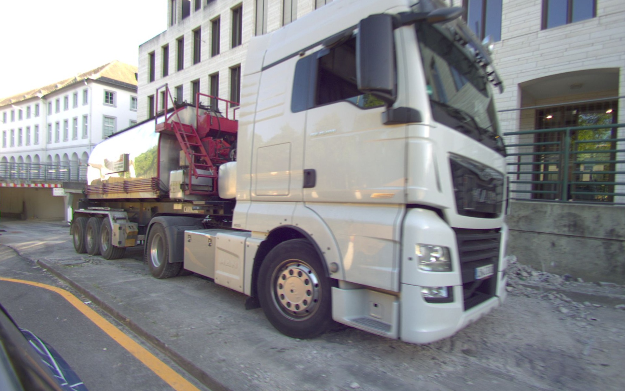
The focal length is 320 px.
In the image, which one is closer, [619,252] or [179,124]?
[619,252]

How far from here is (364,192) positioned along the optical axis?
274cm

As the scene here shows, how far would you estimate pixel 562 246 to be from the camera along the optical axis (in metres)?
5.15

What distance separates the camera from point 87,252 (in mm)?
8621

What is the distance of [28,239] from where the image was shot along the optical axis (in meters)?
14.0

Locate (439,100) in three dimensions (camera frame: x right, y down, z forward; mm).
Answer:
(1018, -706, 2514)

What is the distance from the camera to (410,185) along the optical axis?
2479mm

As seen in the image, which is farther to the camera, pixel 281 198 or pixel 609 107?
pixel 609 107

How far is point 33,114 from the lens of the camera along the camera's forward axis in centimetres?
4732

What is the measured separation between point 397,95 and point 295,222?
4.87ft

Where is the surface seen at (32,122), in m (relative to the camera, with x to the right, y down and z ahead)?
(-40.01, -10.20, 47.28)

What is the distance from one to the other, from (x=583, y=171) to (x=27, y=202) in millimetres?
41641

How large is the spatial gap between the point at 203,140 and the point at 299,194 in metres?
3.61

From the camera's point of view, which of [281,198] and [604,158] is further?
[604,158]

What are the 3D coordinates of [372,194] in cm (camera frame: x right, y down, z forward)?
(53, 0, 268)

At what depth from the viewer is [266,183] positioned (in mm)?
3670

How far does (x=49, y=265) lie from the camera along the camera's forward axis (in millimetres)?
6880

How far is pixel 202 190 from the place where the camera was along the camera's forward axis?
5905mm

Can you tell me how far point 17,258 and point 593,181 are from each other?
506 inches

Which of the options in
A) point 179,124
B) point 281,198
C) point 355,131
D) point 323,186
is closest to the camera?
point 355,131

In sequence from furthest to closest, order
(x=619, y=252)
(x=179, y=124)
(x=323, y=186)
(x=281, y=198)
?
(x=179, y=124) > (x=619, y=252) > (x=281, y=198) > (x=323, y=186)

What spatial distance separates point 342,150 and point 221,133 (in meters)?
4.61

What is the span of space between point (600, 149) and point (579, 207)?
92 cm
